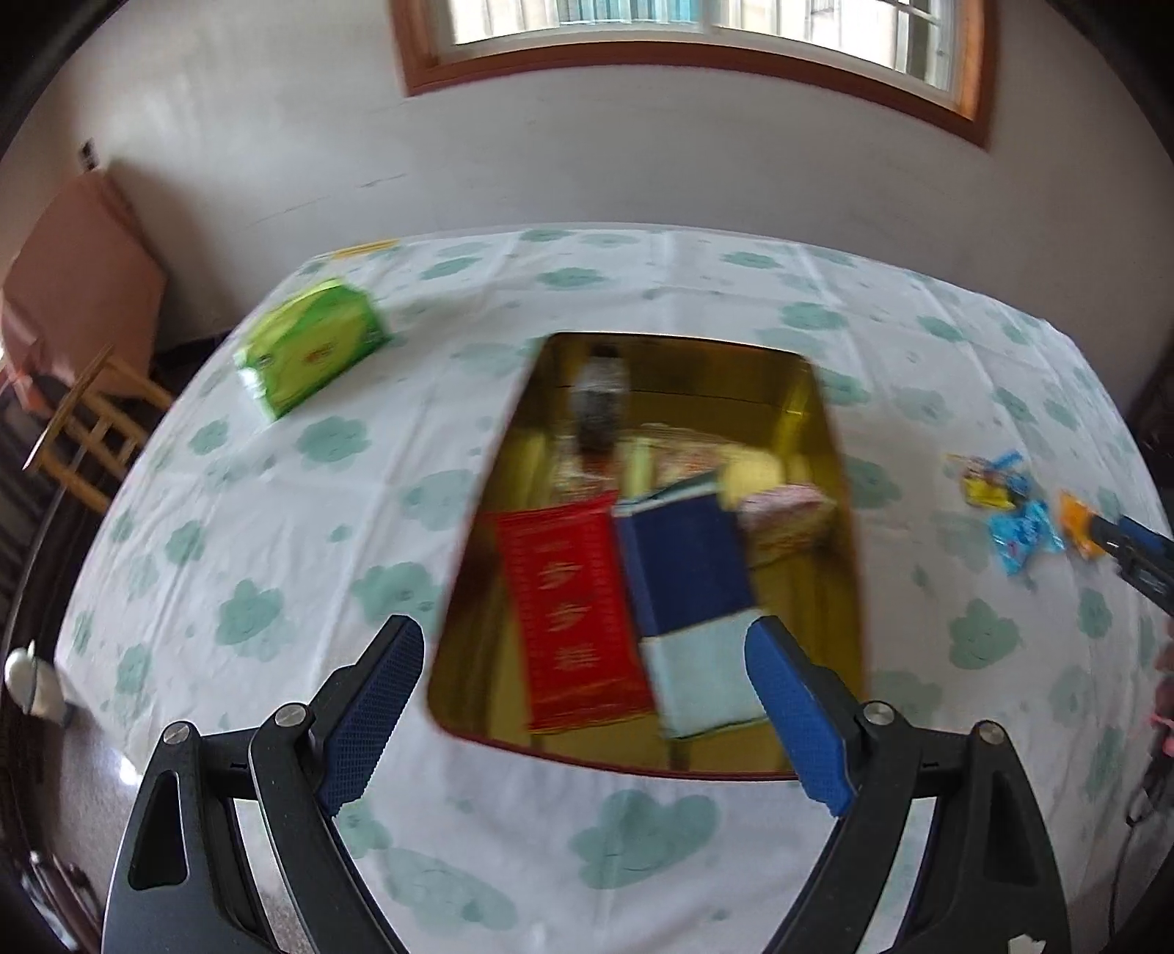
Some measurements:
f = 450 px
Since the red packet at (560,558) won't move, the green tissue pack at (299,346) must go to the right in the image to meet it.
Pushing the red packet at (560,558) to the green tissue pack at (299,346) moves it, in depth from the camera, farther
the on-screen vertical direction for getting the red packet at (560,558) to the green tissue pack at (299,346) is up
